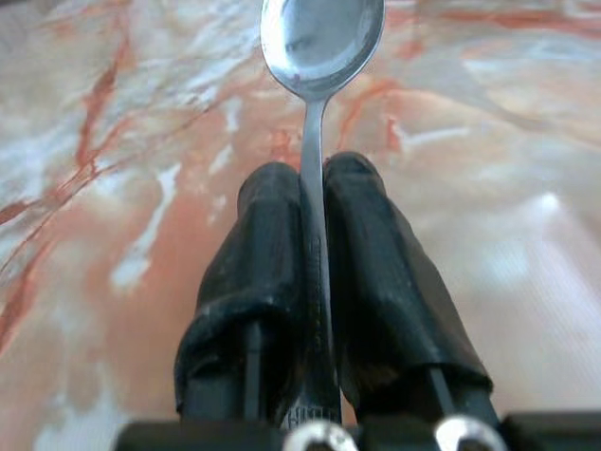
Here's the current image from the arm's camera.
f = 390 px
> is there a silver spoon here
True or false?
true
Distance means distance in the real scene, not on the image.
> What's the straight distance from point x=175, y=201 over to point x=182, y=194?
5 millimeters
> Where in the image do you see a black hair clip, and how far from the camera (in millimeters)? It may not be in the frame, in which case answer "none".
none
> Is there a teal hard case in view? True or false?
false
